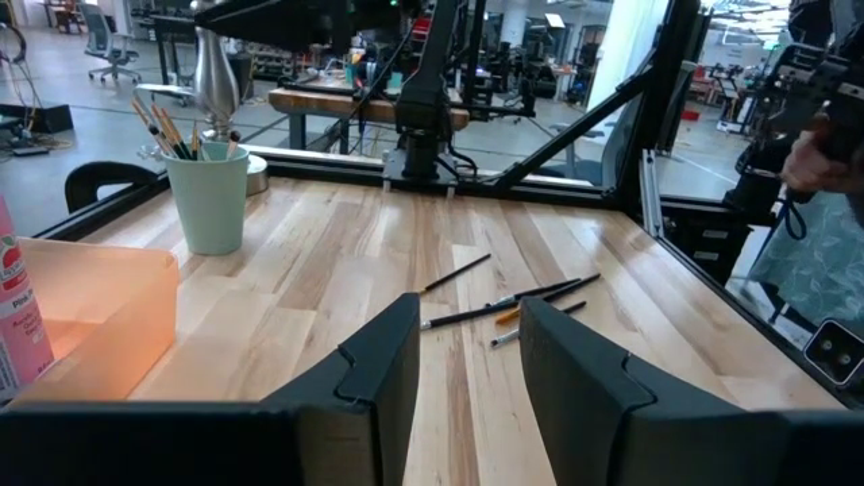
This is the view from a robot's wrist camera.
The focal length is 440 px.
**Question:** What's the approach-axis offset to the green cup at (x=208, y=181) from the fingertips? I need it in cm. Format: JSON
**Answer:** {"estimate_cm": 33.4}

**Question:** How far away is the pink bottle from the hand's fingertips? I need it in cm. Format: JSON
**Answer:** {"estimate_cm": 29.9}

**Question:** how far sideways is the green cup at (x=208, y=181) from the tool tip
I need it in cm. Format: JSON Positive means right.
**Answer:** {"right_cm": -23.7}

